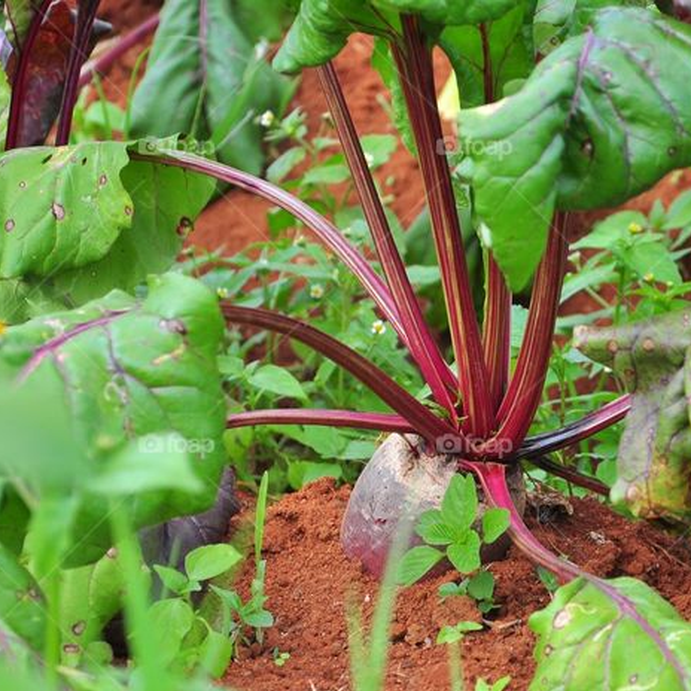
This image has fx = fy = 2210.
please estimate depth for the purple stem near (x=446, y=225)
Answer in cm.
approx. 91.8 centimeters
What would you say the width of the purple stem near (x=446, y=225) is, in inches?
approx. 0.4 inches
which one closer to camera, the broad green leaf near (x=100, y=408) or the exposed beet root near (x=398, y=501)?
the broad green leaf
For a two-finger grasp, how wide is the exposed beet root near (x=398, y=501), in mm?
approx. 64 millimeters
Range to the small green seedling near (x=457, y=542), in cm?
approx. 88.5 centimeters
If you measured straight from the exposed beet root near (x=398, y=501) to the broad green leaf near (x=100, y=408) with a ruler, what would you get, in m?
approx. 0.186 meters
